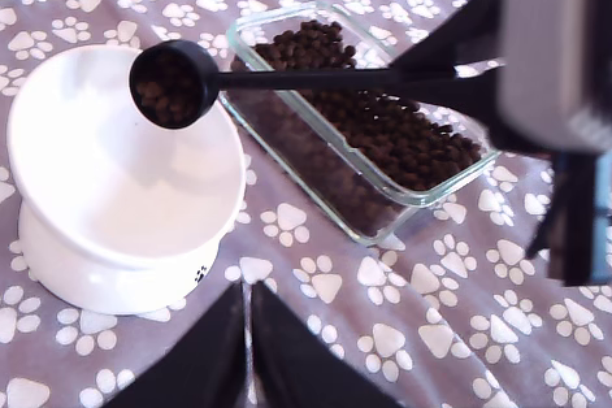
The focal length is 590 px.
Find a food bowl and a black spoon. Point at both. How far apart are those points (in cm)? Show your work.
Food bowl: at (130, 200), depth ~ 32.6 cm
Black spoon: at (176, 81), depth ~ 31.0 cm
Difference in the image plane ~ 6.9 cm
Depth difference = 32.6 - 31.0 = 1.6 cm
Total distance = sqrt(difference in the image plane**2 + depth difference**2) = sqrt(6.9**2 + 1.6**2) = 7.1 cm
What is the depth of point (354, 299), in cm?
36.3
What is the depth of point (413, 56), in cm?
26.3
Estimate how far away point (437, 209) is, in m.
0.44
